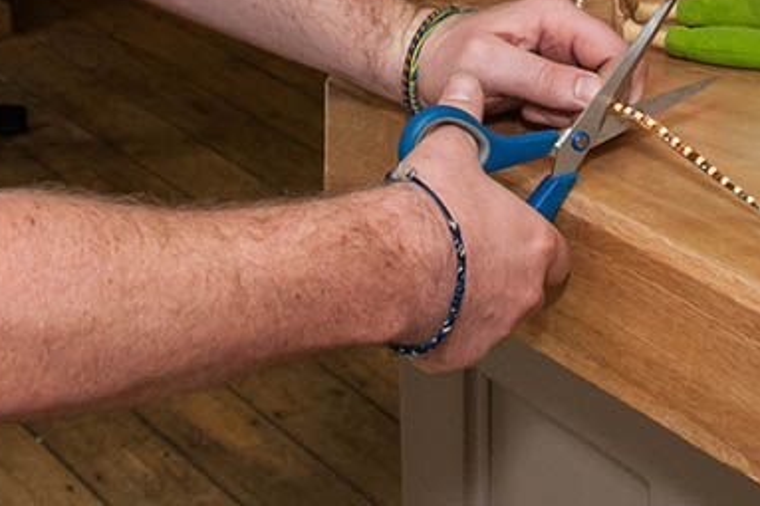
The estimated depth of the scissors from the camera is 4.2ft.
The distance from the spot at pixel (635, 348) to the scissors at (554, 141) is 0.4ft.
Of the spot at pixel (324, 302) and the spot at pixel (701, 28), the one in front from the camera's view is the spot at pixel (324, 302).
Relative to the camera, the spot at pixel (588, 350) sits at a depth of 4.2ft.
